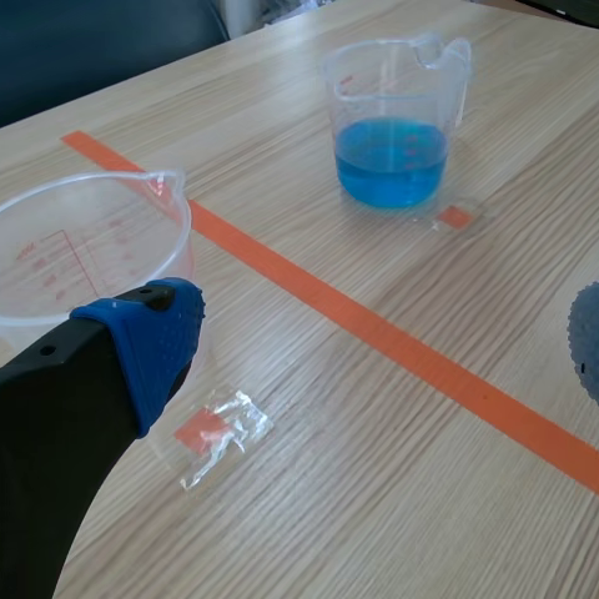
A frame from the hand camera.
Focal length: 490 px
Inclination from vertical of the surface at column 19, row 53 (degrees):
23
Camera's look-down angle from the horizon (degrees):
46
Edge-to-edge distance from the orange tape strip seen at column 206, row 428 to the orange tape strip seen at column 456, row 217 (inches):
8
